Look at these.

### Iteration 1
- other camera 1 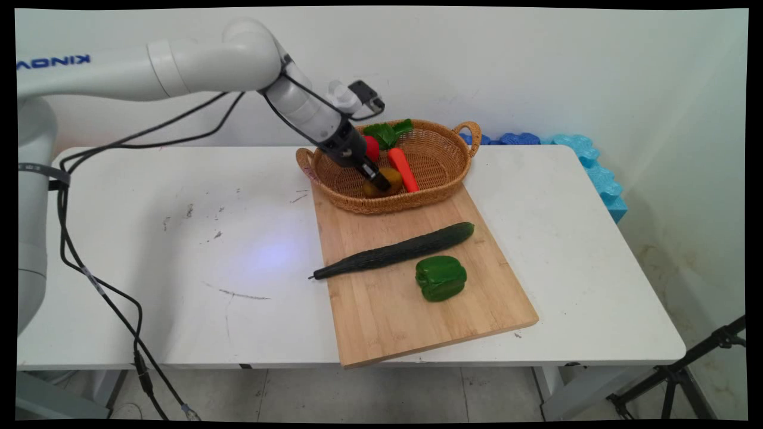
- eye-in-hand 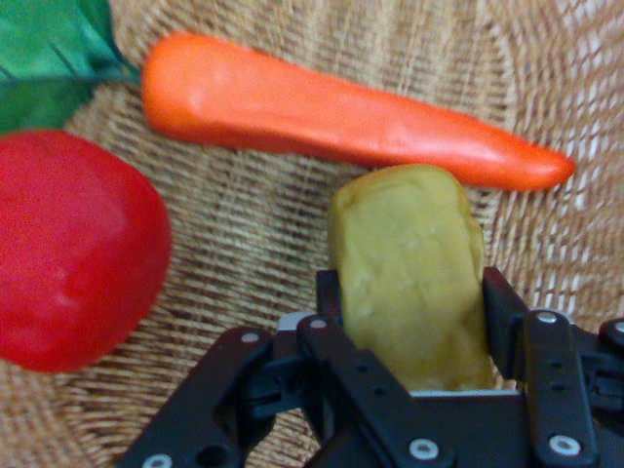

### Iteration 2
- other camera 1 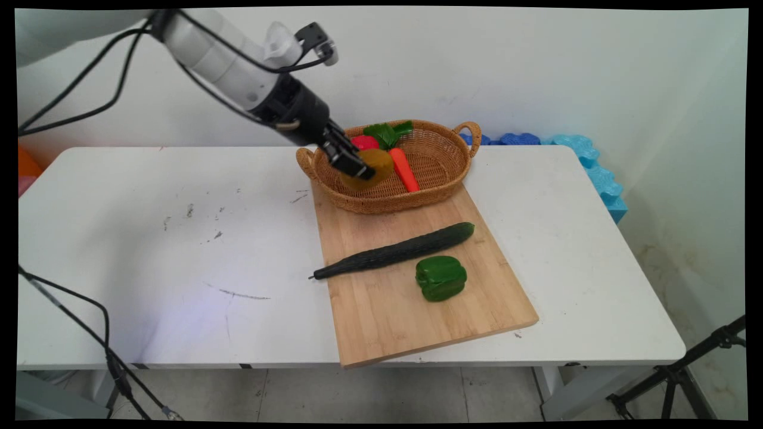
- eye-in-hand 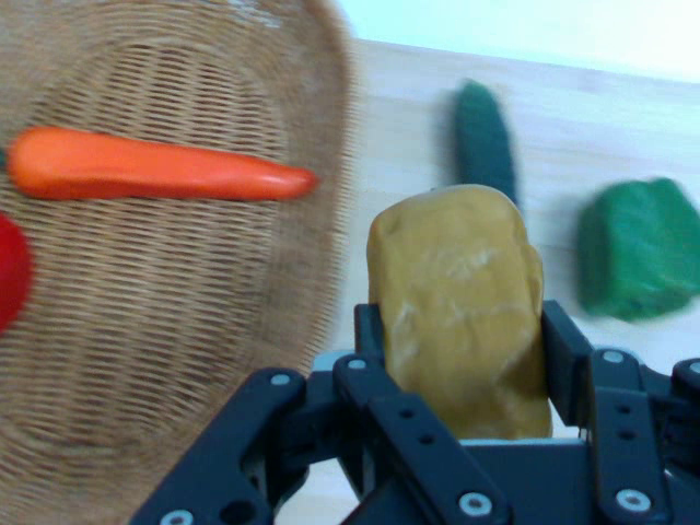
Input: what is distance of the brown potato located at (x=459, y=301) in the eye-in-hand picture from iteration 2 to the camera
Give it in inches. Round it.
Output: 7 inches.
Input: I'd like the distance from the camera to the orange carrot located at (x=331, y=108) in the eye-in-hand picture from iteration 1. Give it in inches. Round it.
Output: 9 inches.
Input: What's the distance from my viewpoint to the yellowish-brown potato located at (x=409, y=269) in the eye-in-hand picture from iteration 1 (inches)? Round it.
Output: 7 inches.
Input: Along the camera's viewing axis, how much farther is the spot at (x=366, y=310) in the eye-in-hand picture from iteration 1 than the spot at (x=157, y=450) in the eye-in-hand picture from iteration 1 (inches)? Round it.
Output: 3 inches.
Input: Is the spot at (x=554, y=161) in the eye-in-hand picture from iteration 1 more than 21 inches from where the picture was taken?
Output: Nope.
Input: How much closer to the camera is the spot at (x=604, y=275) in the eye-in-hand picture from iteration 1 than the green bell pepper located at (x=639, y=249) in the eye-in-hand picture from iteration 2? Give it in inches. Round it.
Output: 6 inches.
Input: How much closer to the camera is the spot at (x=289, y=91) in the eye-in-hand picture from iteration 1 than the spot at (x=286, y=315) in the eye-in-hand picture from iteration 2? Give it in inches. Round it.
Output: 6 inches.
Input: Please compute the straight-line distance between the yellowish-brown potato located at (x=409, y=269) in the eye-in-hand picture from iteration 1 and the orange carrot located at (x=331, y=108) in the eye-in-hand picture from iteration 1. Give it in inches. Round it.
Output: 3 inches.
